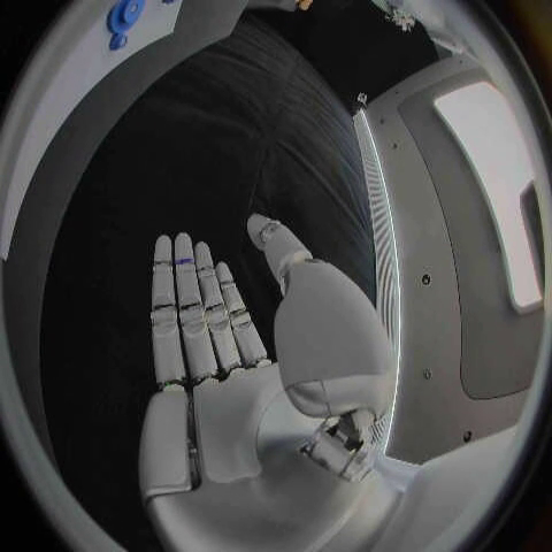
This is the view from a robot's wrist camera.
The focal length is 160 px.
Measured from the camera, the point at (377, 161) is 1.484 metres away.
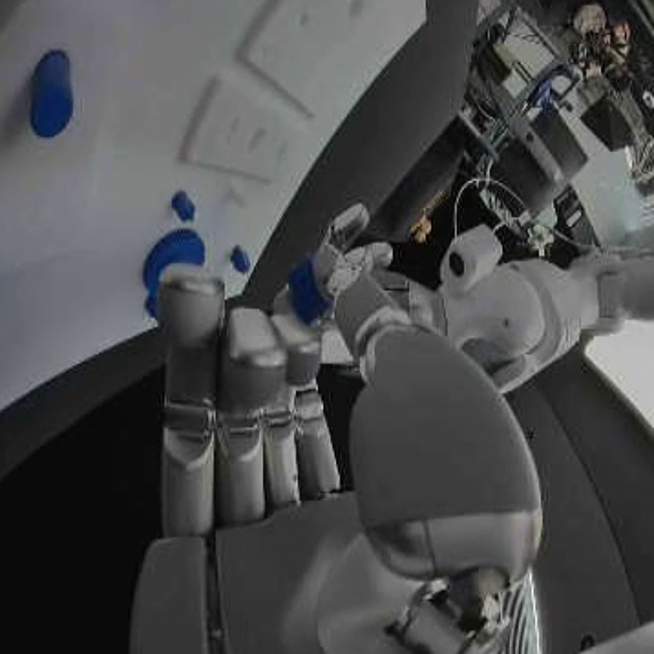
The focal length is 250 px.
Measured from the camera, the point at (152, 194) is 0.139 metres away.
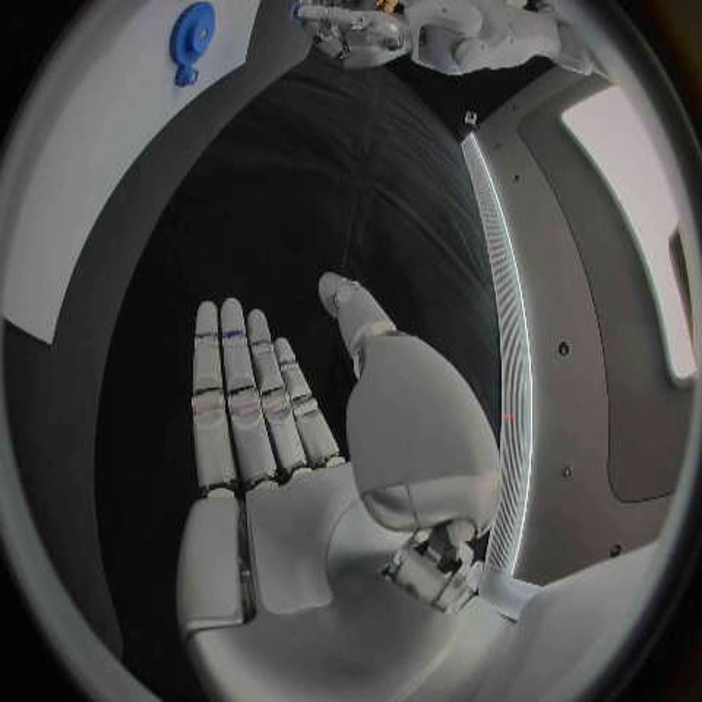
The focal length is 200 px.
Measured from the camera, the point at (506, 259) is 1.284 metres away.
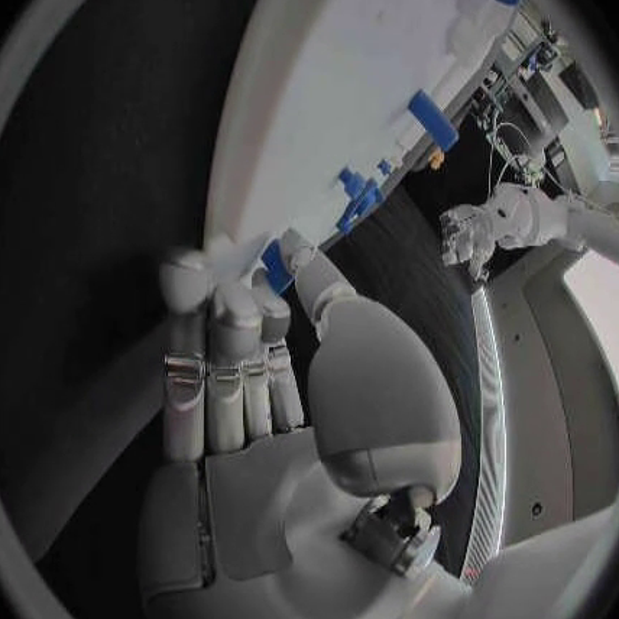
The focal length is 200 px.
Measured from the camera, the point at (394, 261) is 1.251 metres away.
